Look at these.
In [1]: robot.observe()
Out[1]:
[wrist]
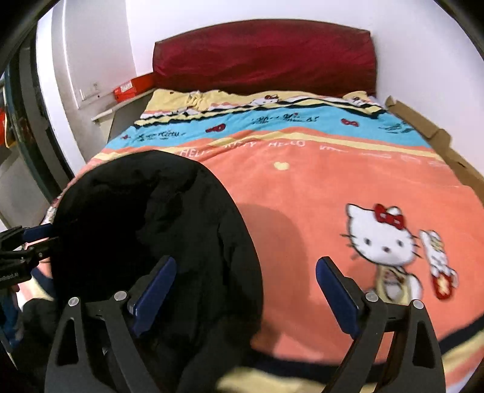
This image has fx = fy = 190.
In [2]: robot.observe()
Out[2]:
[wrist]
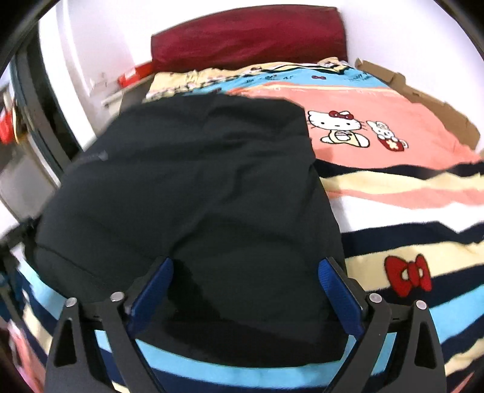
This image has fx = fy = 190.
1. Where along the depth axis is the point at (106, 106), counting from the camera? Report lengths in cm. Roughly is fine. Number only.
95
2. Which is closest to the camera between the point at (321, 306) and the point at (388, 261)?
point at (321, 306)
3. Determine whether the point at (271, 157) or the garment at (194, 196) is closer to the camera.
garment at (194, 196)
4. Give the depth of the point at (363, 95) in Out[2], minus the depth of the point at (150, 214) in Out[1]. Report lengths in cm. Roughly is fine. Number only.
34
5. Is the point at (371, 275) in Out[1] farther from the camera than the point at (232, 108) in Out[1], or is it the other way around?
point at (232, 108) in Out[1]
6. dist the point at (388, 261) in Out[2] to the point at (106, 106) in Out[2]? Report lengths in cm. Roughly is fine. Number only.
166
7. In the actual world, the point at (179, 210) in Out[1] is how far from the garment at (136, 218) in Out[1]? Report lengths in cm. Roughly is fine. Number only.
6
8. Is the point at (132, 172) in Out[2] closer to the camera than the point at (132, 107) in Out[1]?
Yes.
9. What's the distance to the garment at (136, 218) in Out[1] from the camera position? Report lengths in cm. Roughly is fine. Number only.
18
